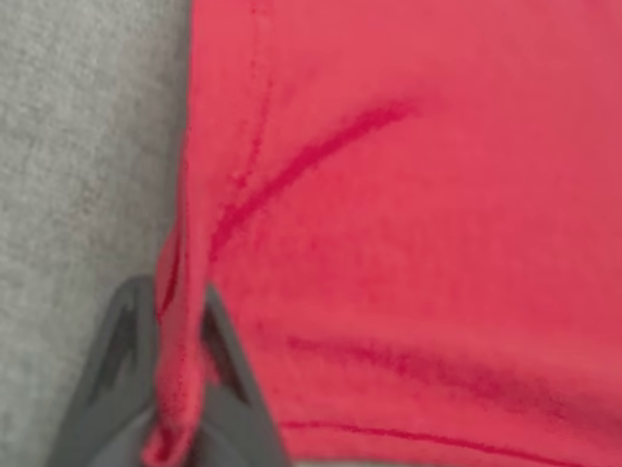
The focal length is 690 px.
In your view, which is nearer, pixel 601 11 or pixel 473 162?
pixel 473 162

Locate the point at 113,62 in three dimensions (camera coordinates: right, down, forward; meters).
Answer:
(-0.035, -0.031, 0.118)

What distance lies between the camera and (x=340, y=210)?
5.02 inches

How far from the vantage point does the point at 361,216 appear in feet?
0.423

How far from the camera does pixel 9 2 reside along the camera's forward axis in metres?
0.113

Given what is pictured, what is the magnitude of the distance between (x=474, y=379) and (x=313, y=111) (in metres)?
0.058

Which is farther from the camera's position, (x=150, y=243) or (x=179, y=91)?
(x=179, y=91)

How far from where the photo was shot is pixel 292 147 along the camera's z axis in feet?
0.422

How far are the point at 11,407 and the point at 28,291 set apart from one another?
0.016 m

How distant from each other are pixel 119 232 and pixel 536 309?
0.080 meters

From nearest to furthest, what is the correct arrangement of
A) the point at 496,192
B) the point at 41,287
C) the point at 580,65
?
1. the point at 41,287
2. the point at 496,192
3. the point at 580,65

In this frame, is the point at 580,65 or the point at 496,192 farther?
the point at 580,65

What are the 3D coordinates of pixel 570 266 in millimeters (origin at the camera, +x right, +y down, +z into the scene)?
(52, 7, 150)

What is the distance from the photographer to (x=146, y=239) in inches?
4.01

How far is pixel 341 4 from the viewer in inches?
6.54

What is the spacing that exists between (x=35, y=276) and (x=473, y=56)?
0.425 feet

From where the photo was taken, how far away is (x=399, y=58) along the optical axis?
164mm

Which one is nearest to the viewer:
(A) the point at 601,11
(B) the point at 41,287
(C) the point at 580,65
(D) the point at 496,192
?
(B) the point at 41,287

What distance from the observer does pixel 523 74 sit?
18.8 centimetres

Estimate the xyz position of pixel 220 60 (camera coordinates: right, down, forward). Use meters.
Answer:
(-0.017, -0.032, 0.129)

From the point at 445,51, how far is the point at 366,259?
75 millimetres

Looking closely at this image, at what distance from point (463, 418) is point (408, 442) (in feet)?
0.039

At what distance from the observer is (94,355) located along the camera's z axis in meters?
0.082
